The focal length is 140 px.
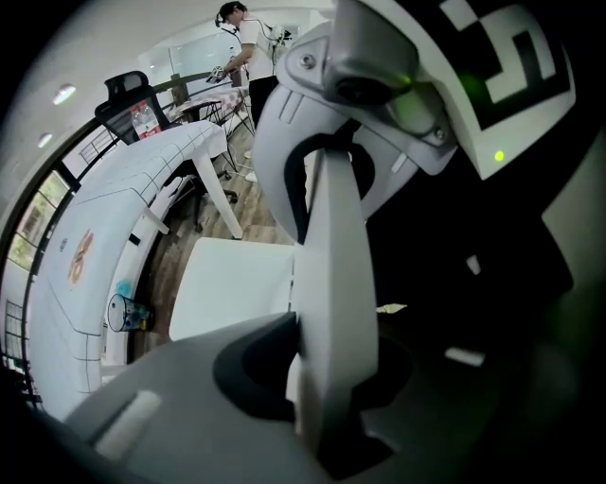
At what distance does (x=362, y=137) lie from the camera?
6.2 cm

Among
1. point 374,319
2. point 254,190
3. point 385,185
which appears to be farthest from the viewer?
point 254,190

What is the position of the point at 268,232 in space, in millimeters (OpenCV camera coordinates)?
(-268, -71, 996)

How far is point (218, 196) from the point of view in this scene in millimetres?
614

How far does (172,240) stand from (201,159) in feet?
2.76

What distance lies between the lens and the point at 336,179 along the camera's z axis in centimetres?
6.8

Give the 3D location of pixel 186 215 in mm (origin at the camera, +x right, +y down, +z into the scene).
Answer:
(-1031, -232, 1005)

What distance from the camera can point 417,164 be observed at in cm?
6.4

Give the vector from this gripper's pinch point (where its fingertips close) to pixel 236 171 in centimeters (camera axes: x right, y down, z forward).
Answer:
(-72.9, -78.4, 119.1)

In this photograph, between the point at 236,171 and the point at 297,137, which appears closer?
the point at 297,137

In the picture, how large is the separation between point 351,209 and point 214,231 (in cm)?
114.2

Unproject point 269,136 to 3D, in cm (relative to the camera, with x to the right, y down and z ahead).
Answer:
(-1.8, -5.3, 6.1)

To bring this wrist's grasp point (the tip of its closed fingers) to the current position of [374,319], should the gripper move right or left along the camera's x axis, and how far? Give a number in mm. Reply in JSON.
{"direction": "right", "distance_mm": 22}

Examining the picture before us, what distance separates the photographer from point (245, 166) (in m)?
1.35

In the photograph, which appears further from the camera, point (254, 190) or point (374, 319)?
point (254, 190)

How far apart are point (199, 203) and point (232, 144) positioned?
1.25 meters

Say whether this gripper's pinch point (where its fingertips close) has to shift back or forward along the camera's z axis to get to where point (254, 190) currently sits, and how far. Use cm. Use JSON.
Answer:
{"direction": "forward", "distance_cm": 107.7}

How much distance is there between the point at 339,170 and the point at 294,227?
0.05 m

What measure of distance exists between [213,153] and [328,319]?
0.70 metres

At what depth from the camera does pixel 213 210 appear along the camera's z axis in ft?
3.45

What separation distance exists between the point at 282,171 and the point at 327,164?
0.03 m

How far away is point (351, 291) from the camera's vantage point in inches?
2.38

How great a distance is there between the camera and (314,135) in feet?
0.20

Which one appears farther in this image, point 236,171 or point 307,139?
point 236,171

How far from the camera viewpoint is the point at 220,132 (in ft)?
1.40

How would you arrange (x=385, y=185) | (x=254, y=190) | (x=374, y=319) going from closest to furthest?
(x=374, y=319)
(x=385, y=185)
(x=254, y=190)

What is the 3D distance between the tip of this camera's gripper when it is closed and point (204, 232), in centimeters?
115.3
